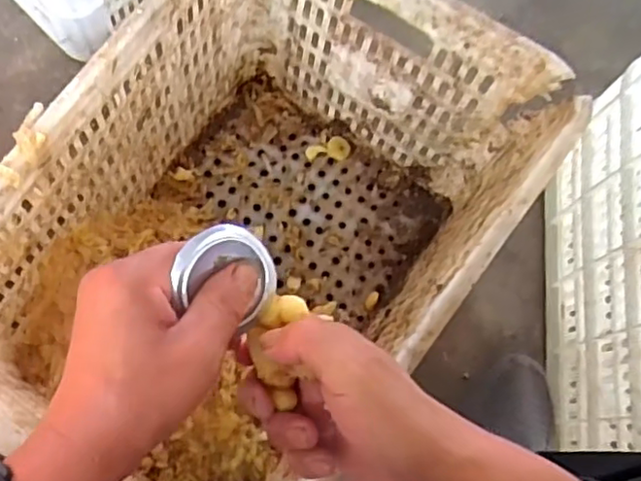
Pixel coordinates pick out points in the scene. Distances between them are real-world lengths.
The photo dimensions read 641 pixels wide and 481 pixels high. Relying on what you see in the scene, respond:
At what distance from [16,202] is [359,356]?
367 mm

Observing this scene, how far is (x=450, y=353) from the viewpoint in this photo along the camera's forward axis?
2.682 feet

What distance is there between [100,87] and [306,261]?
1.120 feet

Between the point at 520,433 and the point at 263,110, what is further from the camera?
the point at 263,110

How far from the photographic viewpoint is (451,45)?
0.62 meters

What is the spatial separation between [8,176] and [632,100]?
1.973 feet

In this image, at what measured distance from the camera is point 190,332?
0.959 ft

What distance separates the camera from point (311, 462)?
0.33m

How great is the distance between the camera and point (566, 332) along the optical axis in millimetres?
786

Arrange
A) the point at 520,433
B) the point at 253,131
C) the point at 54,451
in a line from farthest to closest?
1. the point at 253,131
2. the point at 520,433
3. the point at 54,451

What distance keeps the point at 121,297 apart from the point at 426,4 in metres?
0.43

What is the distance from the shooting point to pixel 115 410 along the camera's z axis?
0.883 feet

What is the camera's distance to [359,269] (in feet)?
2.63

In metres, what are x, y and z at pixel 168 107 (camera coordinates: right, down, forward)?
(-0.169, -0.147, 0.705)

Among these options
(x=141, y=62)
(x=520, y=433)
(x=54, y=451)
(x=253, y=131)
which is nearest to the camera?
(x=54, y=451)

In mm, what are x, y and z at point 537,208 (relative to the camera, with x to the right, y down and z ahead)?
(276, -39, 889)

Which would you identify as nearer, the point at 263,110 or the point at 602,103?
the point at 602,103

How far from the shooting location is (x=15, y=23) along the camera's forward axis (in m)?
0.86

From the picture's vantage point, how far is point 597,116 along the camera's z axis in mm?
773

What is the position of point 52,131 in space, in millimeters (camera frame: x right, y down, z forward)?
(-226, -93, 524)

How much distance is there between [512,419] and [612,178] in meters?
0.28

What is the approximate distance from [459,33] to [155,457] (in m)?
0.53

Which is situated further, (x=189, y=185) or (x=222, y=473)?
(x=189, y=185)
